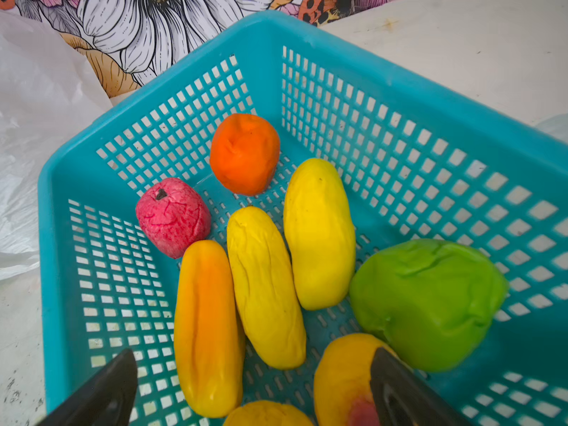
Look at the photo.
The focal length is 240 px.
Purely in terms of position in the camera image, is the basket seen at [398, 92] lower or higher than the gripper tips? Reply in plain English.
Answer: The basket seen at [398, 92] is higher in the camera image.
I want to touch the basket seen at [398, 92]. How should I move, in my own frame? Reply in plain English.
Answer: Relative to the gripper's fingertips, the basket seen at [398, 92] is positioned 3.5in to the right, 3.5in up and 3.9in forward.
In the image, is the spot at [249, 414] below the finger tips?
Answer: Yes.
